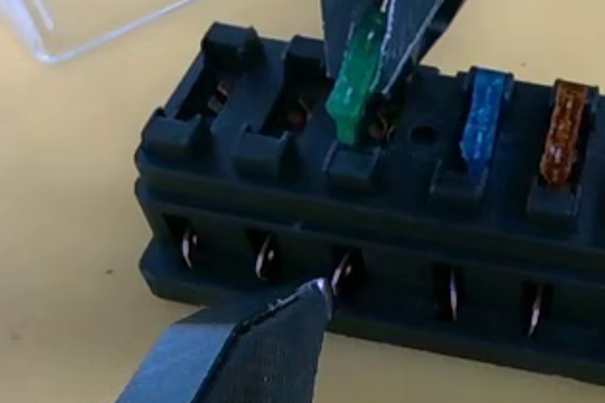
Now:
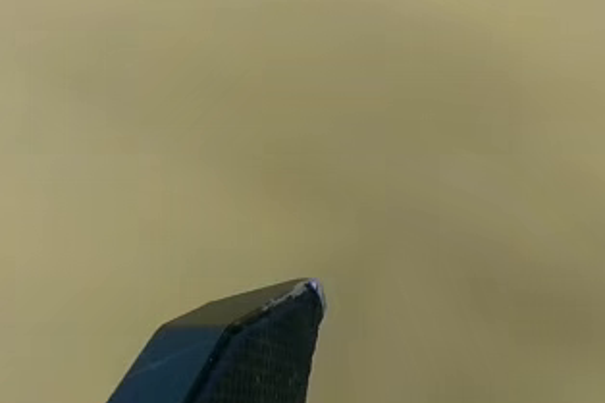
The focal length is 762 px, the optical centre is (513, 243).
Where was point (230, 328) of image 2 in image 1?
on the gripper
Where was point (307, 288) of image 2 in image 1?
on the gripper
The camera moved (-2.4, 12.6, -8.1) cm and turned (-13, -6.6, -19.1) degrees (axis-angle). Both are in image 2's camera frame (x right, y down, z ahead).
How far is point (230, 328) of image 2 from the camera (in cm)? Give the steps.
Match in image 1: it moves with the camera, so can't triangulate
Depth by eye ≈ 7.5 cm
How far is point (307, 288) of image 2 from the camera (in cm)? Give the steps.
Match in image 1: it moves with the camera, so can't triangulate
Depth by eye ≈ 10.0 cm
